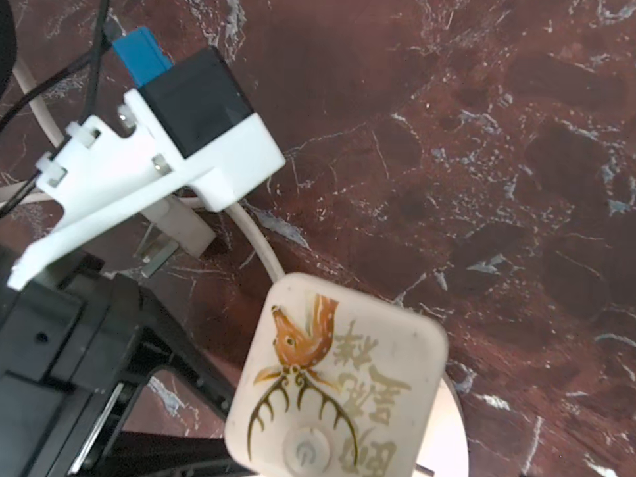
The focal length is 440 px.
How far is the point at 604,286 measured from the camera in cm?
18.8

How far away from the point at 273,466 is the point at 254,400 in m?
0.018

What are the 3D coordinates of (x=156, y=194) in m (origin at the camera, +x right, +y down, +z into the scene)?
(-0.051, -0.013, 0.144)

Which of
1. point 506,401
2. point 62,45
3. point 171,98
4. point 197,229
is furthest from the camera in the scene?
point 62,45

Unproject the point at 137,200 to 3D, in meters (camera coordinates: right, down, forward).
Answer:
(-0.056, -0.011, 0.142)

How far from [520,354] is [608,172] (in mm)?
86

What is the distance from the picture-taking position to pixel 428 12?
0.230m

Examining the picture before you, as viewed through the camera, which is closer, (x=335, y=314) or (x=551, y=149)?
(x=335, y=314)

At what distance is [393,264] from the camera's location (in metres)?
0.215

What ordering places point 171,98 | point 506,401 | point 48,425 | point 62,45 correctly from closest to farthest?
point 48,425 → point 171,98 → point 506,401 → point 62,45

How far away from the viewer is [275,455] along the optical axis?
0.128 m

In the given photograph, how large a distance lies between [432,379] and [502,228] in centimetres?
10.8

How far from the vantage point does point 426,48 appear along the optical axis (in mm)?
227

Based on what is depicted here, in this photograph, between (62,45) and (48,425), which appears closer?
(48,425)

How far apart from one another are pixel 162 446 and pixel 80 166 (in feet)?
0.331

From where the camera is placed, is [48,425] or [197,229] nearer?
[48,425]

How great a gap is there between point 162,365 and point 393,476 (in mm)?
80

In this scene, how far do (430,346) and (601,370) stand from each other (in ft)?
0.369

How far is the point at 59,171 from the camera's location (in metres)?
0.146

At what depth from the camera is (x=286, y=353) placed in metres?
0.132

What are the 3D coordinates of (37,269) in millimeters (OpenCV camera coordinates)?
(-79, 8, 129)

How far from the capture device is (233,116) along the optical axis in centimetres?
15.2

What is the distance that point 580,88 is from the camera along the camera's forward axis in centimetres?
20.4
